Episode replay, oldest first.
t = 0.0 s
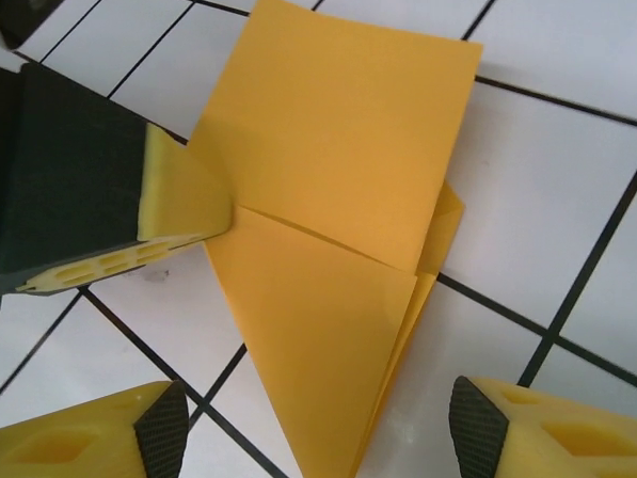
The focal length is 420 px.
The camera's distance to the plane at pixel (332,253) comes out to 15cm.
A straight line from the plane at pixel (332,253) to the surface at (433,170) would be 5cm long.
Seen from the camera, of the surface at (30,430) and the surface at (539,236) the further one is the surface at (539,236).
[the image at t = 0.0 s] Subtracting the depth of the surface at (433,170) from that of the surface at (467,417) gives -7cm.
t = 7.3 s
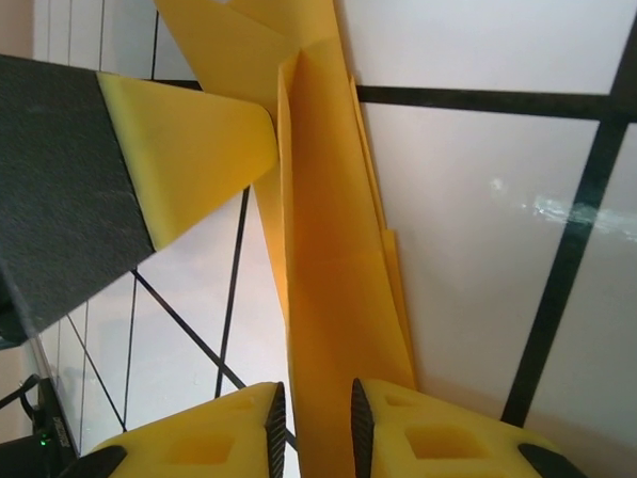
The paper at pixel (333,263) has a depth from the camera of 10cm.
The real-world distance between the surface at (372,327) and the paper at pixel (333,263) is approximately 2cm.
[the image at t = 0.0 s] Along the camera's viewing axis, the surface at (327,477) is 13cm out.
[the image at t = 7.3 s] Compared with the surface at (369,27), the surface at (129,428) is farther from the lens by 14cm.
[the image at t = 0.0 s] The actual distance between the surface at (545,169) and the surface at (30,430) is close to 20cm.
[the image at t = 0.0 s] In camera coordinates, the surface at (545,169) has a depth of 18cm.
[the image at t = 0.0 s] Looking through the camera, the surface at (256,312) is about 14cm away.
